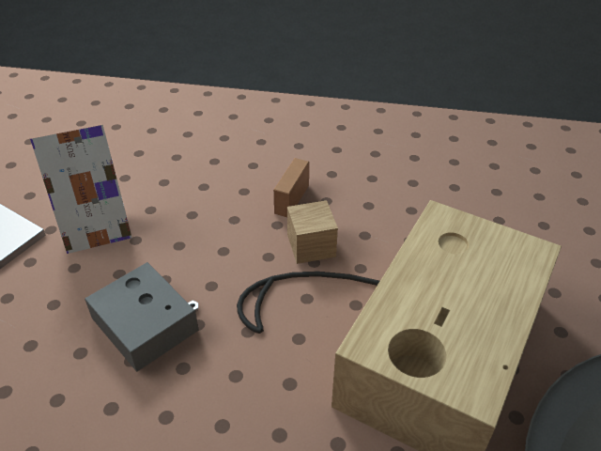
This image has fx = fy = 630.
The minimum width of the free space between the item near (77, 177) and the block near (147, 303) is 67 mm.
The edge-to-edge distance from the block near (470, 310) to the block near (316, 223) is 72 mm.
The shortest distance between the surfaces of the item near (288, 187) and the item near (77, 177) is 150 mm.
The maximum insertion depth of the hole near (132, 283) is 4 mm.
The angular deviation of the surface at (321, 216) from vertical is 90 deg.
